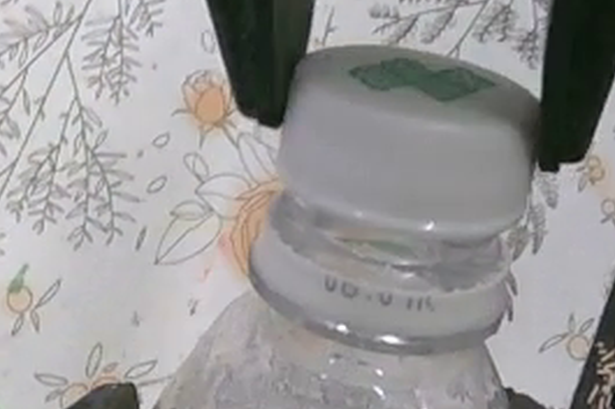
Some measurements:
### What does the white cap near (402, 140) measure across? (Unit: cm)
roughly 2.7 cm

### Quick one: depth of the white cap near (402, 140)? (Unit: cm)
Estimated at 9.2 cm.

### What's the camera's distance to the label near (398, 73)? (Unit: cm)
I'd estimate 10.1 cm.

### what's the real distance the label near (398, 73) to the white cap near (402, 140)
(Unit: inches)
0.5 in

